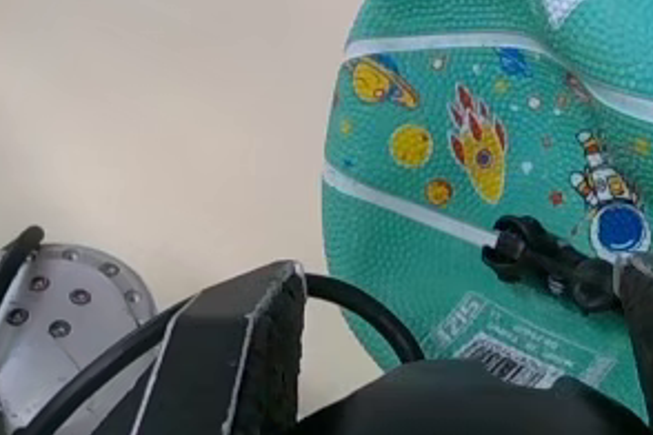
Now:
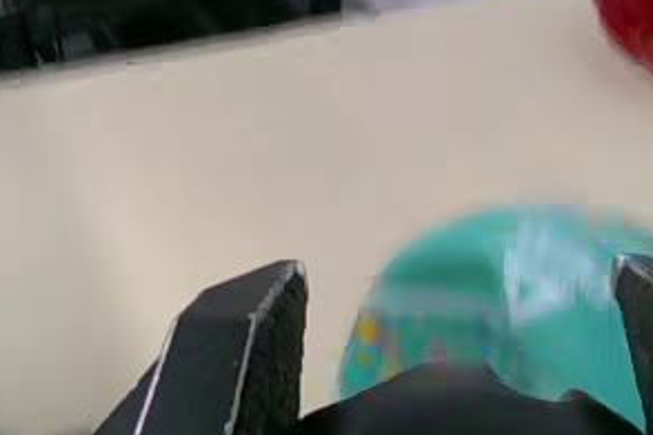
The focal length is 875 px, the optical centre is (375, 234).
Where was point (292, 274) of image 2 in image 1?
on the gripper
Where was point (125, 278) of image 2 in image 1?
[37, 149]
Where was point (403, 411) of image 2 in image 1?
on the gripper
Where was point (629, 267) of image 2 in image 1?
on the gripper
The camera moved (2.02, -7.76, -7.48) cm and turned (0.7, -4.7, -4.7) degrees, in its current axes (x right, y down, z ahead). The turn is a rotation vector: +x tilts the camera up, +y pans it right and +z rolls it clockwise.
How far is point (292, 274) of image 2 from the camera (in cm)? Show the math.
Match in image 1: it moves with the camera, so can't triangulate
Depth by eye: about 9.1 cm
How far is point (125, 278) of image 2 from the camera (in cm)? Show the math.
Match in image 1: (37, 149)
Lens distortion: small
With the camera's turn undone = (37, 149) rotated by (-0.7, 4.7, 4.7) degrees = (125, 138)
Parallax in y = 138 - 278 = -140 px
Pixels from centre = 138 - 234 = -96 px
Depth = (focal length * move down - pixels from centre * move ahead) / parallax = (875 * (-7.76) - (-96) * (-7.48)) / (-140) = (-6790 - 718.08) / (-140) = -7508.08 / (-140) = 53.6 cm
